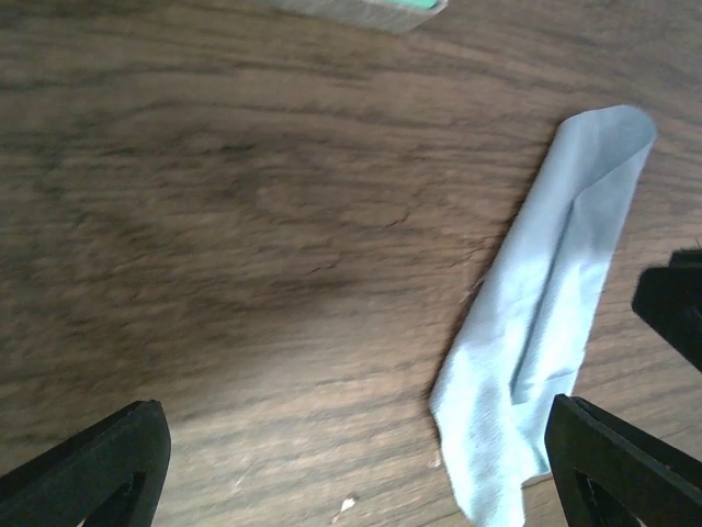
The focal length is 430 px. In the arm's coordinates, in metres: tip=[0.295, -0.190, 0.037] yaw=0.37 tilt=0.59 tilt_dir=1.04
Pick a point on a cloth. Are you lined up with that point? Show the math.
Cloth: at (477, 412)
Where the gripper would land: (308, 382)
Error right in the picture ≈ 0.064 m
Error up in the picture ≈ -0.022 m
Picture right, in the arm's axes = (cos(yaw), sin(yaw)) = (cos(0.37), sin(0.37)) = (0.932, 0.362)
Picture up, in the arm's axes = (-sin(yaw), cos(yaw)) = (-0.362, 0.932)
Move = error right × picture right + error up × picture up = 0.064 × (0.932, 0.362) + (-0.022) × (-0.362, 0.932) = (0.068, 0.003) m
Goal = tip + move = (0.295, -0.190) + (0.068, 0.003) = (0.363, -0.187) m
Distance to move = √(0.068² + 0.003²) = 0.068 m
Lined up (within 0.02 m)? 0.068 ≥ 0.02, so no
